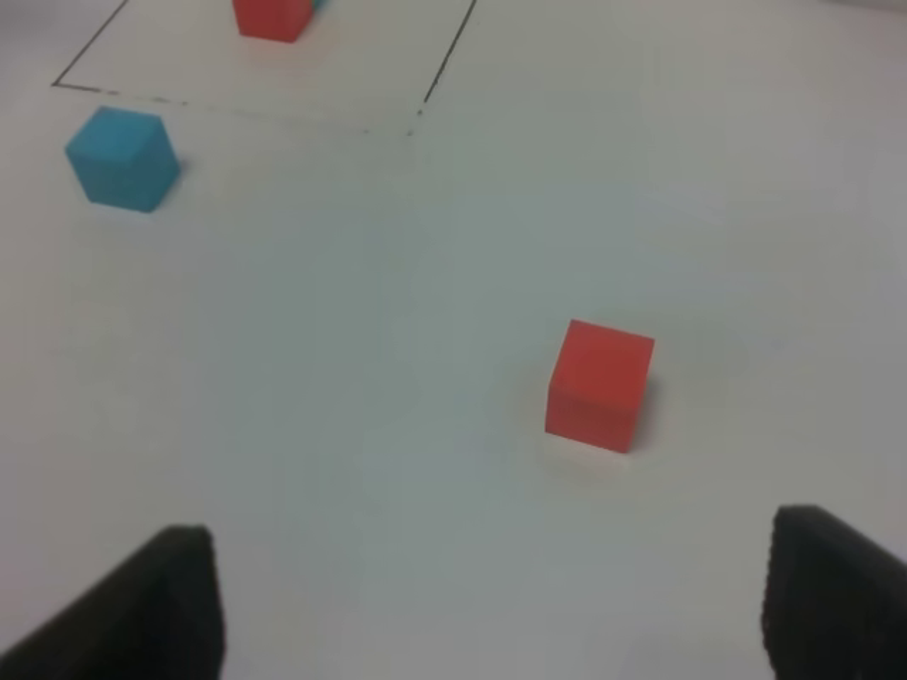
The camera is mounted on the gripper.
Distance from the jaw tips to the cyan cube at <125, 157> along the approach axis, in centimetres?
37.3 cm
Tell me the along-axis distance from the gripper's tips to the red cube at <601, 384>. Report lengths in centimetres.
23.6 cm
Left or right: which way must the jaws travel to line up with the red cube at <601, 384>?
Right
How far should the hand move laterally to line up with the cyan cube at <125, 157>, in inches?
Left: 6.6 in
